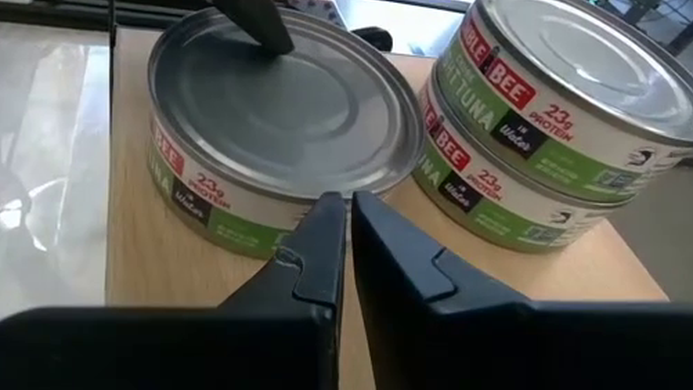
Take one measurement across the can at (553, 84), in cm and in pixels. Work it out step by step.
True size ≈ 7.3 cm
Edges: (460, 28), (678, 159)
Size in the image = √((678 − 460)² + (159 − 28)²) = 254 px
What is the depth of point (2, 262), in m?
0.252
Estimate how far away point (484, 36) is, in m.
0.138
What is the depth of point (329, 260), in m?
0.072
